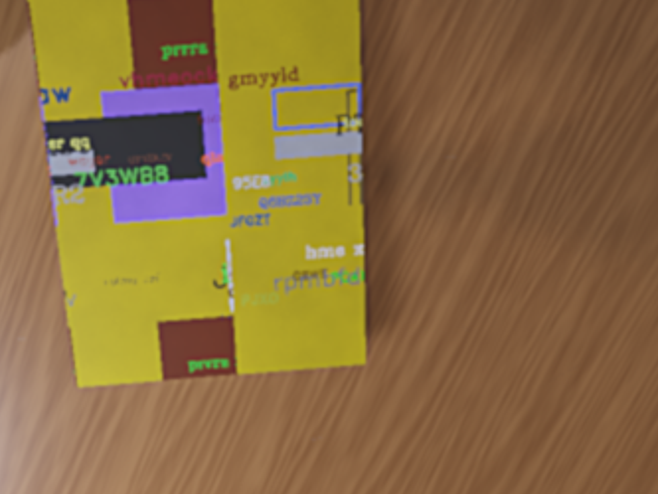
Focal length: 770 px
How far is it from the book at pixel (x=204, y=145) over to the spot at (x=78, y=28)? about 8.2 cm
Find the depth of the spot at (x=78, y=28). about 34.8 cm
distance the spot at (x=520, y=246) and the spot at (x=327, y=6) about 17.1 cm
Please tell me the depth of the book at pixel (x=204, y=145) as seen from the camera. about 37.6 cm
